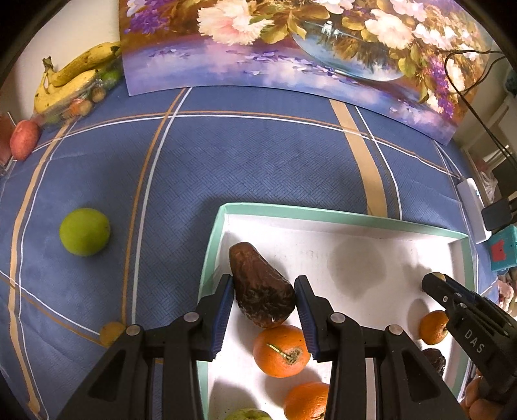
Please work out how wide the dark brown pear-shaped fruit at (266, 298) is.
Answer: 0.029 m
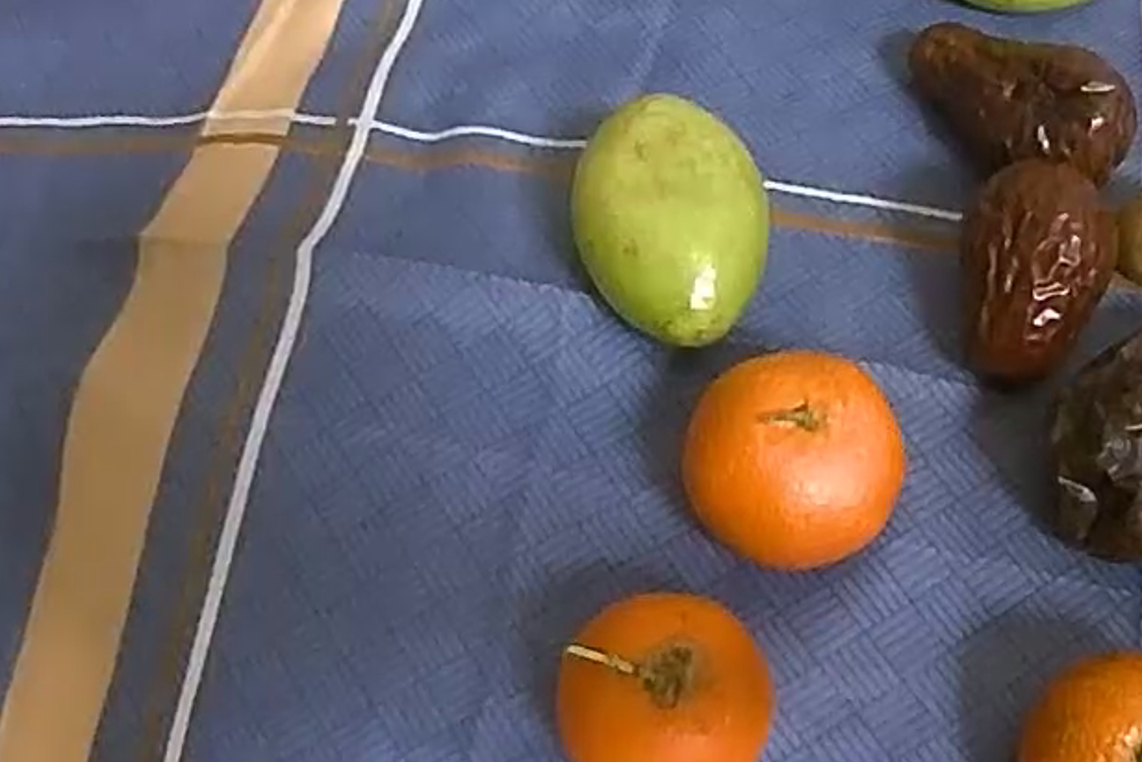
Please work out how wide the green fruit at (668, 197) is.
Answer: 0.041 m
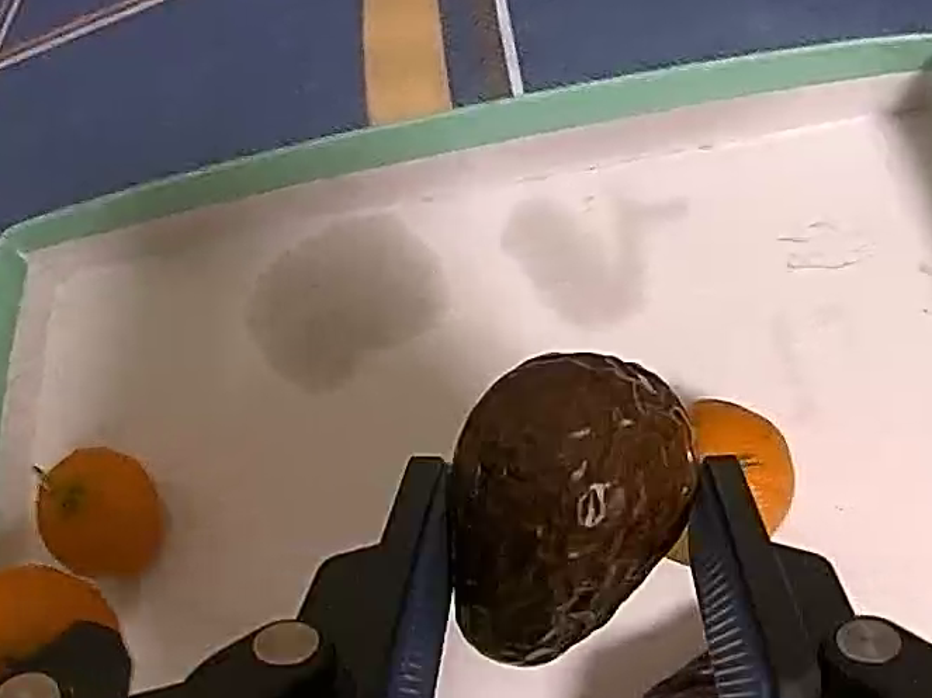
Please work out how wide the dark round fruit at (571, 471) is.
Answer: 0.030 m
